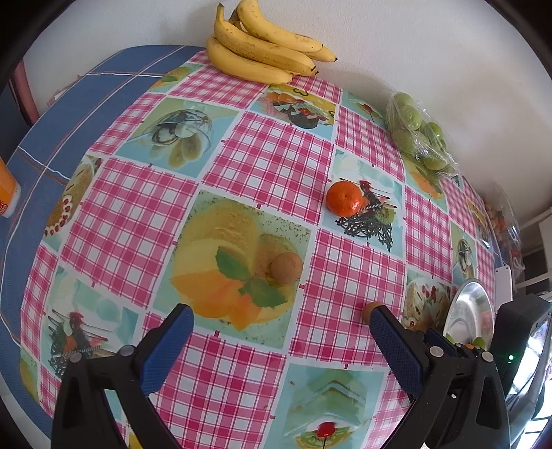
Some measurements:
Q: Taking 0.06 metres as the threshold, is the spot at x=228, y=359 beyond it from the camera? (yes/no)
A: yes
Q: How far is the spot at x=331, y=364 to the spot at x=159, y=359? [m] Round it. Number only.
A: 0.16
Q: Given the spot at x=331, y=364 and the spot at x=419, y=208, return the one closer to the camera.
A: spot at x=331, y=364
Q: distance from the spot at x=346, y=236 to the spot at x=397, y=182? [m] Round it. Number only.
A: 0.14
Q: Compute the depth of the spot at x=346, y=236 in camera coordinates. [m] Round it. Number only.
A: 0.22
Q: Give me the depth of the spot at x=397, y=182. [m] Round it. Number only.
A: 0.27
